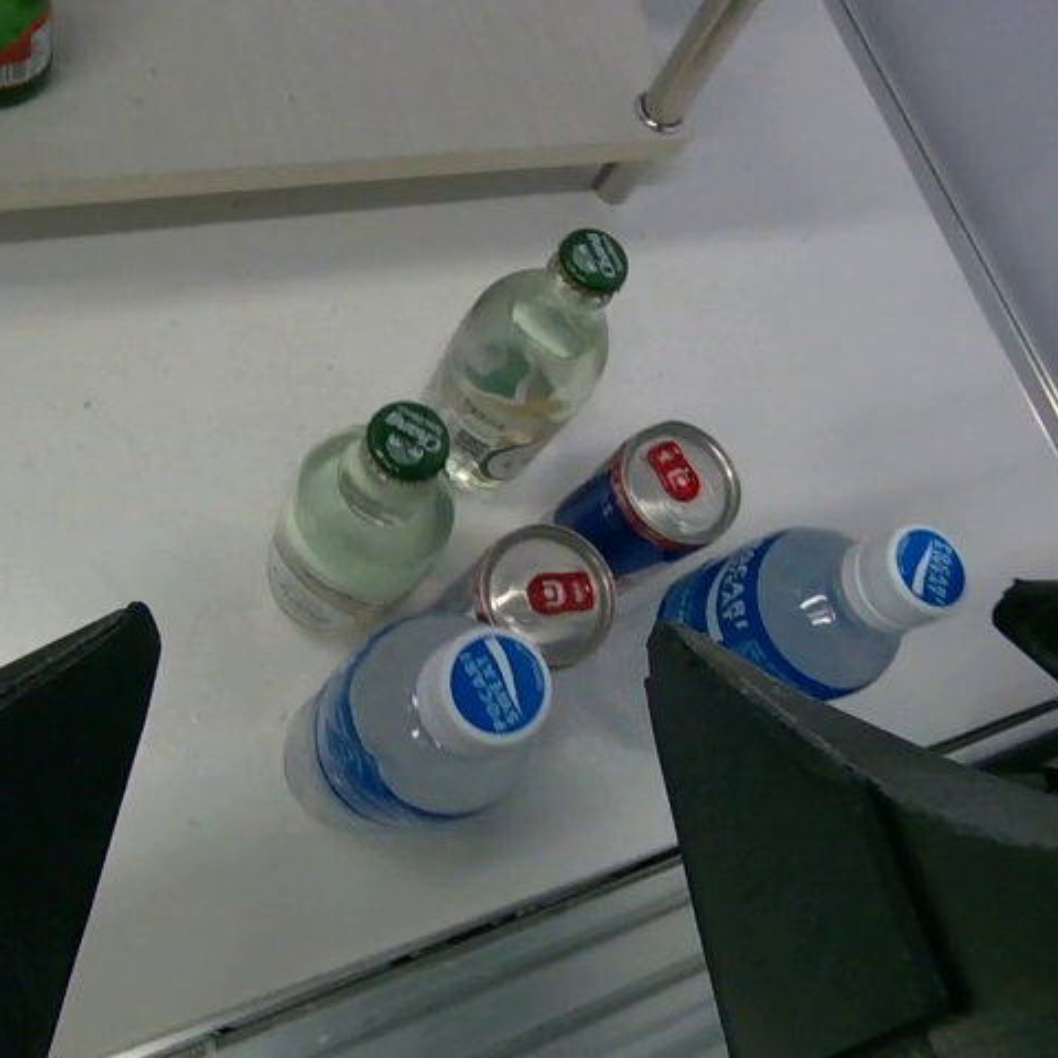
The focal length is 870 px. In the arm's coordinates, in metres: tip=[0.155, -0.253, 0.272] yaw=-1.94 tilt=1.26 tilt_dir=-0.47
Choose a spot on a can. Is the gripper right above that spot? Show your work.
Can: at (664, 497)
Going straight down, the gripper lands at: (246, 772)
Error right in the picture ≈ 0.136 m
Error up in the picture ≈ 0.095 m
Picture right, in the arm's axes = (cos(yaw), sin(yaw)) = (cos(-1.94), sin(-1.94)) = (-0.361, -0.933)
Picture up, in the arm's axes = (-sin(yaw), cos(yaw)) = (0.933, -0.361)
Move = error right · picture right + error up · picture up = 0.136 · (-0.361, -0.933) + 0.095 · (0.933, -0.361) = (0.040, -0.161) m
New position = tip + move = (0.155, -0.253) + (0.040, -0.161) = (0.195, -0.414) m
Distance to move = √(0.040² + (-0.161)²) = 0.166 m
Lined up (within 0.02 m)? 0.166 ≥ 0.02, so no
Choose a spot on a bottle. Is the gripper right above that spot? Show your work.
Bottle: at (527, 353)
Going straight down, the gripper lands at: (246, 772)
Error right in the picture ≈ 0.084 m
Error up in the picture ≈ 0.152 m
Picture right, in the arm's axes = (cos(yaw), sin(yaw)) = (cos(-1.94), sin(-1.94)) = (-0.361, -0.933)
Picture up, in the arm's axes = (-sin(yaw), cos(yaw)) = (0.933, -0.361)
Move = error right · picture right + error up · picture up = 0.084 · (-0.361, -0.933) + 0.152 · (0.933, -0.361) = (0.111, -0.133) m
New position = tip + move = (0.155, -0.253) + (0.111, -0.133) = (0.266, -0.386) m
Distance to move = √(0.111² + (-0.133)²) = 0.173 m
Lined up (within 0.02 m)? 0.173 ≥ 0.02, so no
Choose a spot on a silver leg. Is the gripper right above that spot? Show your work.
Silver leg: at (697, 38)
Going straight down, the gripper lands at: (246, 772)
Error right in the picture ≈ 0.183 m
Error up in the picture ≈ 0.363 m
Picture right, in the arm's axes = (cos(yaw), sin(yaw)) = (cos(-1.94), sin(-1.94)) = (-0.361, -0.933)
Picture up, in the arm's axes = (-sin(yaw), cos(yaw)) = (0.933, -0.361)
Move = error right · picture right + error up · picture up = 0.183 · (-0.361, -0.933) + 0.363 · (0.933, -0.361) = (0.273, -0.302) m
New position = tip + move = (0.155, -0.253) + (0.273, -0.302) = (0.428, -0.555) m
Distance to move = √(0.273² + (-0.302)²) = 0.407 m
Lined up (within 0.02 m)? 0.407 ≥ 0.02, so no
